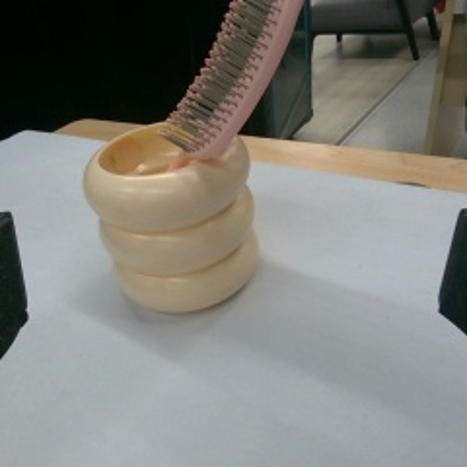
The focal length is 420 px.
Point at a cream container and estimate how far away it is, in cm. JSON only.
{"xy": [176, 215], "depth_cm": 23.1}
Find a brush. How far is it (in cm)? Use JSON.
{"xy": [215, 107], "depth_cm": 20.5}
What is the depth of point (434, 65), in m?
2.750
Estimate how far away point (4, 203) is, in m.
0.455
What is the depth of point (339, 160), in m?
0.454
